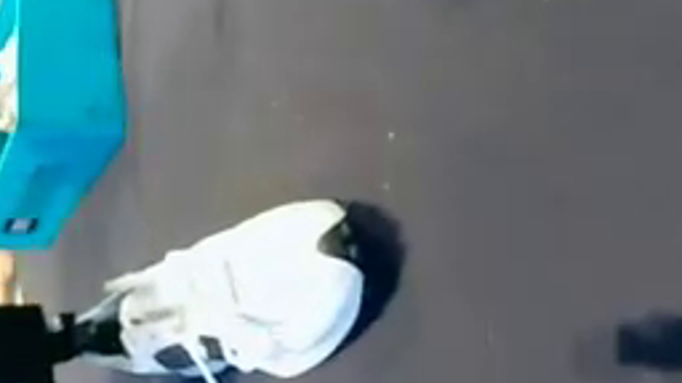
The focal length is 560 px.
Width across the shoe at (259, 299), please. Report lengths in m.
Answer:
0.096 m
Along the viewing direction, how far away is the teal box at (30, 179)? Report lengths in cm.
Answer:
63.0 cm
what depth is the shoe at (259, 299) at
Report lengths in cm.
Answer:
34.8 cm
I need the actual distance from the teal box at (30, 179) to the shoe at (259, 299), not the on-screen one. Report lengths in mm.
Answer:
459 mm
